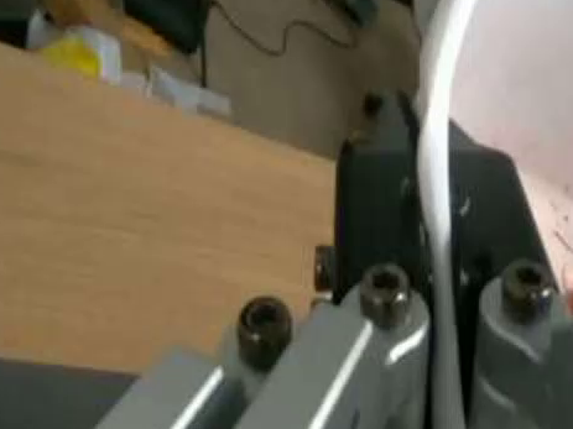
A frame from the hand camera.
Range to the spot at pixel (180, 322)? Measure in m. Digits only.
0.570
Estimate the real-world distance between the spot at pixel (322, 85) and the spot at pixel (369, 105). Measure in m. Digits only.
0.236
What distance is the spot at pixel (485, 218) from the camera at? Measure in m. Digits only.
0.113
